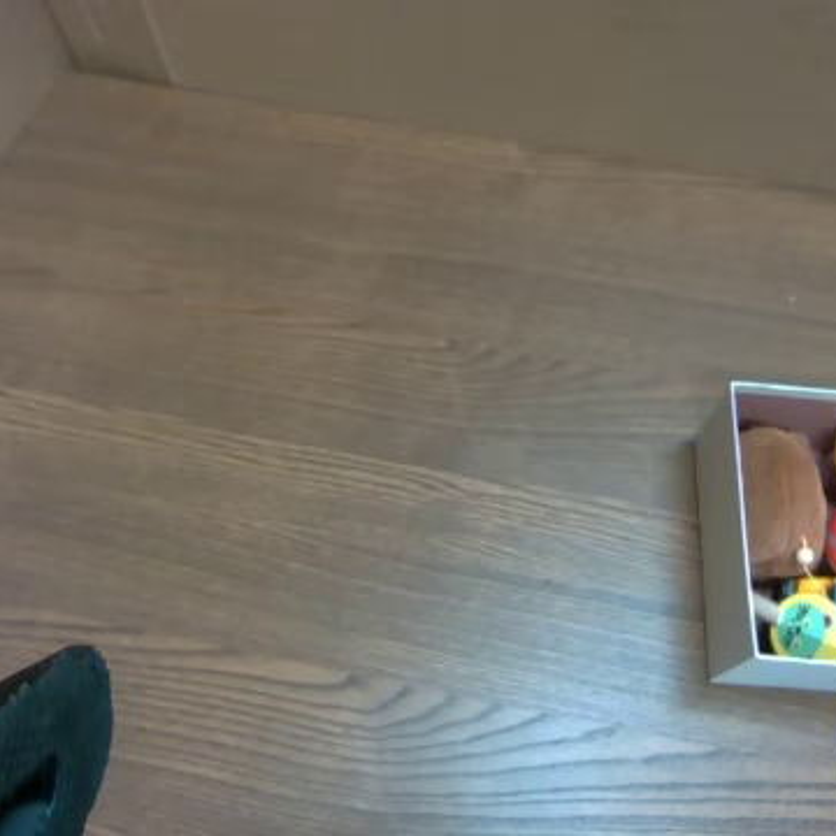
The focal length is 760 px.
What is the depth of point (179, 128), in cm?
75.3
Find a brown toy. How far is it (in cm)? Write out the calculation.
Position in the image: (776, 460)
Edges: (779, 431), (790, 577)
Span in the image = √((790 - 779)² + (577 - 431)²) = 146 px
Actual span ≈ 9.9 cm
Depth = focal length · actual span / span in the image = 760 · 9.9 / 146 = 51.5 cm
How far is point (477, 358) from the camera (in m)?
0.639
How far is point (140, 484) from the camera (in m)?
0.575
